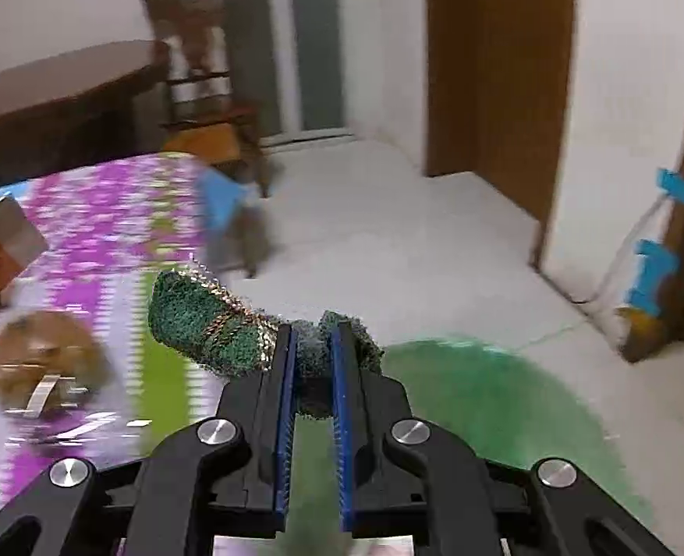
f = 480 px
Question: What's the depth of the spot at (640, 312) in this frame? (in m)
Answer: 1.155 m

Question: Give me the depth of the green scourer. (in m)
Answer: 0.154 m

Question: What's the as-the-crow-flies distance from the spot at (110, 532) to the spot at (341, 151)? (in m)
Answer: 2.603 m

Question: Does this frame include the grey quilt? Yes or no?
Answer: No

